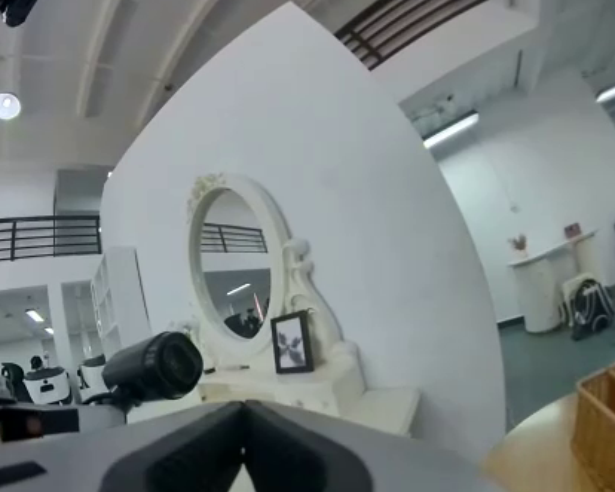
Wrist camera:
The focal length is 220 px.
### Nearer to camera: point <287, 286>, or point <360, 391>?
Point <360, 391>.

### Let me know the depth of point <132, 367>. (in cm)
15.6 cm.

### Need the closer of point <247, 88> and point <375, 214> to the camera.
Point <375, 214>.

### Give me the range from the camera to point <293, 266>. (in cm)
59.9 cm.

### How far is point <247, 88> located from point <293, 266> in cm?
73.4 cm.

